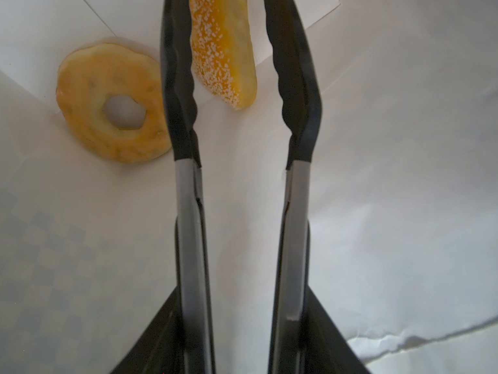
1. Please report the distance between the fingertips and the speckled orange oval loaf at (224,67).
Around 149 mm.
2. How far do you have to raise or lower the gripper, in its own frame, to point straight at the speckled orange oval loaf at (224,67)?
80 mm up.
